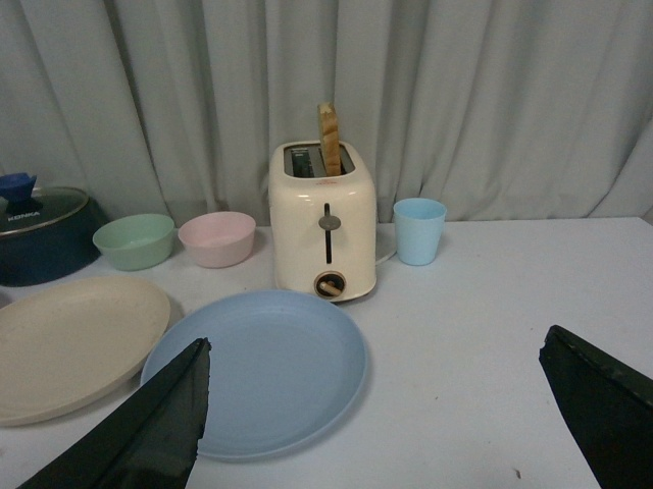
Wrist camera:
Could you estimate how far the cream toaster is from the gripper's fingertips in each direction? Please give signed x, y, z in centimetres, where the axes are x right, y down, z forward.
-1.3, -6.0, 35.9
